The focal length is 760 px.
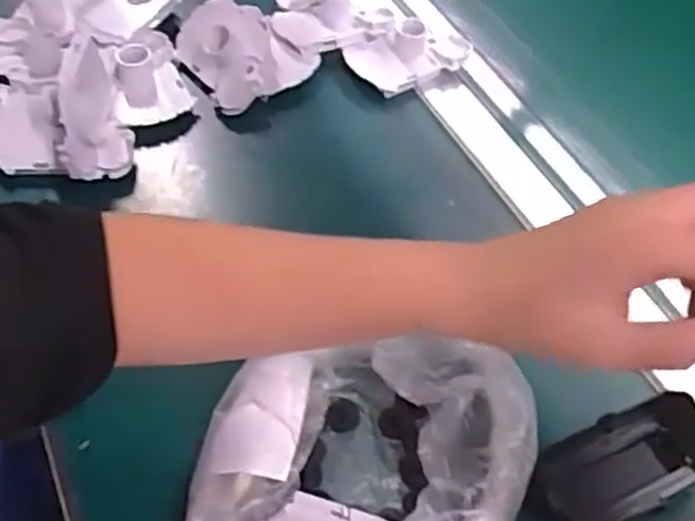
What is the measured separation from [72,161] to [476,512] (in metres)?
0.344

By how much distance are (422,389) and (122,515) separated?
0.573ft

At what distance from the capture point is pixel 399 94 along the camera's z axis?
2.047ft

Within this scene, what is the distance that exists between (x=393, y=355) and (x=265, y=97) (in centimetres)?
27.2

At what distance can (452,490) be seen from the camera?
1.306 ft

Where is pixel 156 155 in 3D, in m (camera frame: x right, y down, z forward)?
(-0.150, -0.082, 0.585)

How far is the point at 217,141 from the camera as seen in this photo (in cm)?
59.2

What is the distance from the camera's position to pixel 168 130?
1.888 ft

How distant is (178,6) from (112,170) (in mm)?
181

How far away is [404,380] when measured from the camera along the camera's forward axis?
418 mm

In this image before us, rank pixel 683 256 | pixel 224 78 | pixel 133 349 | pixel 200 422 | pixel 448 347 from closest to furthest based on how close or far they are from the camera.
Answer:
pixel 683 256 < pixel 133 349 < pixel 448 347 < pixel 200 422 < pixel 224 78

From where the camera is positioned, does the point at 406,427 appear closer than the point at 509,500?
No

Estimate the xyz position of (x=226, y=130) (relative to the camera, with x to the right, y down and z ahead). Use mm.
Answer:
(-96, -103, 591)

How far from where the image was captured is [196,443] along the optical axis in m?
0.432

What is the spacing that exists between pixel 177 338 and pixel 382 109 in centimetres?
33.4

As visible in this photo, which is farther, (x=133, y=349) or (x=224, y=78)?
(x=224, y=78)

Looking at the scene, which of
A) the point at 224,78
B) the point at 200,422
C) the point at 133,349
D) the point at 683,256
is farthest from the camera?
the point at 224,78

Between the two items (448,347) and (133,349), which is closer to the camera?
(133,349)

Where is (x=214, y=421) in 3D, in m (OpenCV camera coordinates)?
(-0.076, 0.091, 0.429)

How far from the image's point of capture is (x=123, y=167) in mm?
543

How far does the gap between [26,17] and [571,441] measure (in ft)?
1.709

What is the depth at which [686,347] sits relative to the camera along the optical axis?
11.49 inches

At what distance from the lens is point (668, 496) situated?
429 millimetres
